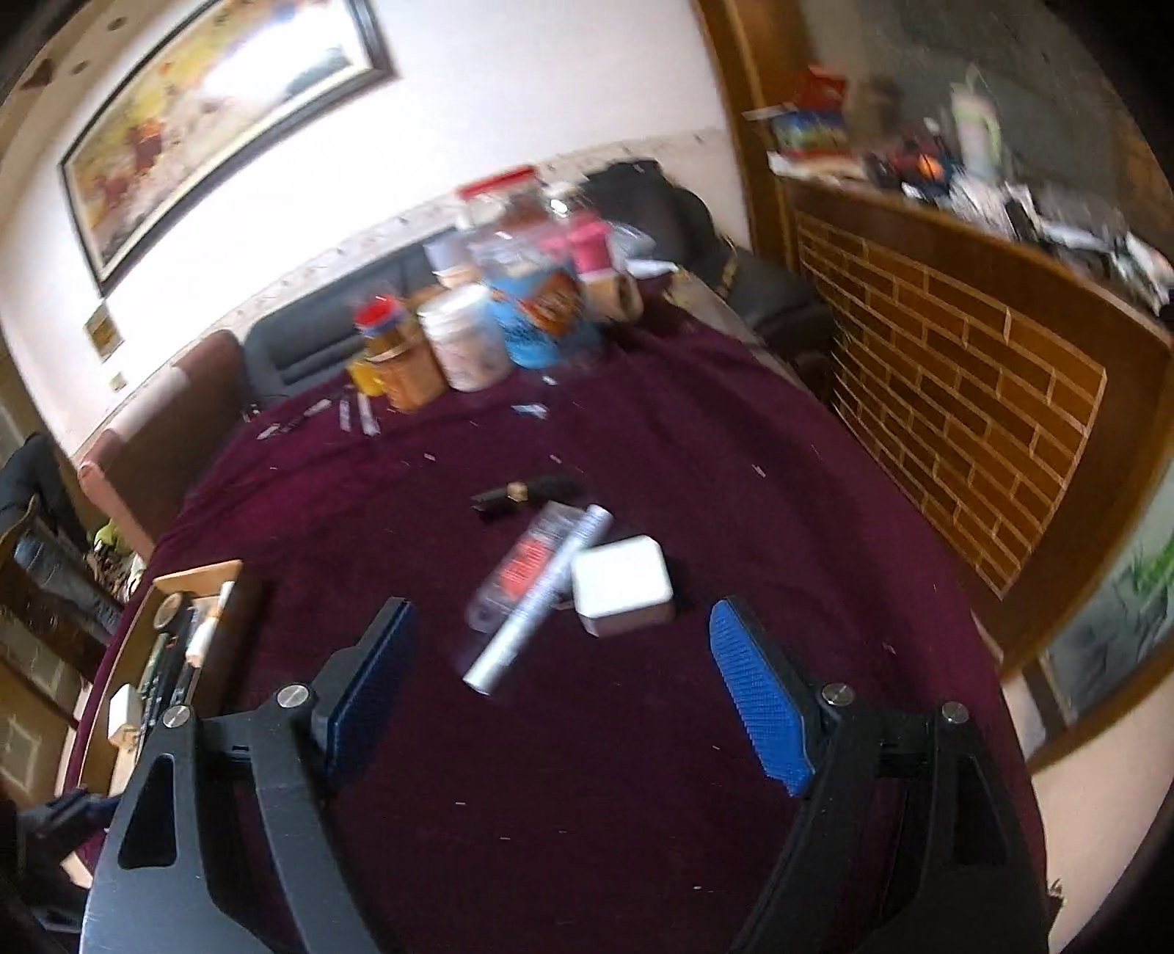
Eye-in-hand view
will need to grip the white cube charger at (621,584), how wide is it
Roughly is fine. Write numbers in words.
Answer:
fifty-four millimetres
